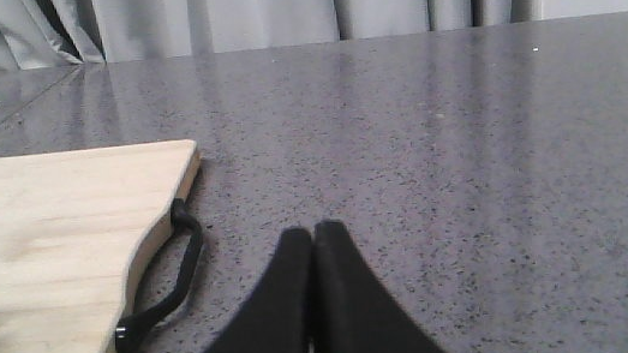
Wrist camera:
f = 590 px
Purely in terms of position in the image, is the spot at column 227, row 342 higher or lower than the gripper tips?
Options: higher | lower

lower

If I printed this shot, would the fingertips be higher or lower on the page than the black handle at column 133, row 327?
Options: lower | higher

higher

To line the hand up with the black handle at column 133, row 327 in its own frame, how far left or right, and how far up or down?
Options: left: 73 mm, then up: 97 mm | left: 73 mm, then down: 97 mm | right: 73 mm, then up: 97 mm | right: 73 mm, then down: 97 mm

left: 73 mm, then down: 97 mm

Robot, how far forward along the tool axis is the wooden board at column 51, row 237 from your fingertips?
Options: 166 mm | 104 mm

166 mm

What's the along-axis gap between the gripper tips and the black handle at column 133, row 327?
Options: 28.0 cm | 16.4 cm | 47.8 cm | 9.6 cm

9.6 cm

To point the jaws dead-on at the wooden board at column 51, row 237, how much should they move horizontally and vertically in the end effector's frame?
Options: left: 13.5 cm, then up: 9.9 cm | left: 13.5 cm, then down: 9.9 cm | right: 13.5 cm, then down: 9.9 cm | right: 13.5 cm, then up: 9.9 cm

left: 13.5 cm, then down: 9.9 cm

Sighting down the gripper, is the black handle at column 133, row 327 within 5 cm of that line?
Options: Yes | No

No

